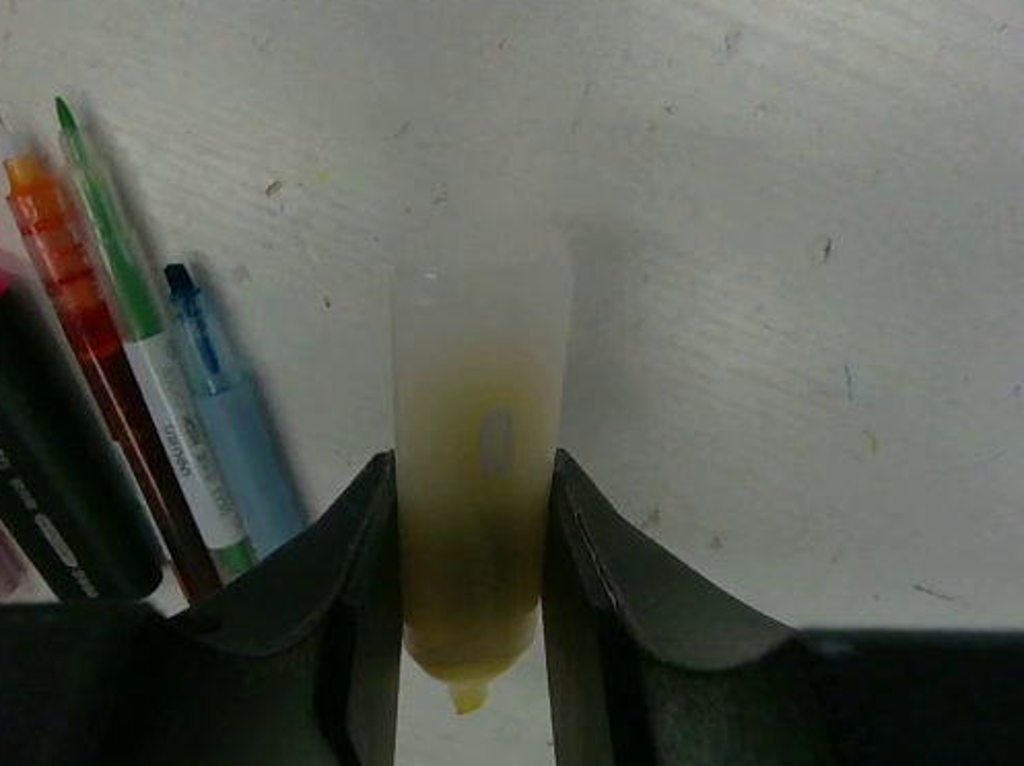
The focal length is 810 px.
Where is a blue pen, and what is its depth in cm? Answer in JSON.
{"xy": [223, 386], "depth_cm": 15.9}
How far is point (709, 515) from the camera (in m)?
0.168
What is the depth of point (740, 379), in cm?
15.7
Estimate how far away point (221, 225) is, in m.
0.153
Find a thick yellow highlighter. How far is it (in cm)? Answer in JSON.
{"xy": [489, 451], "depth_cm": 12.1}
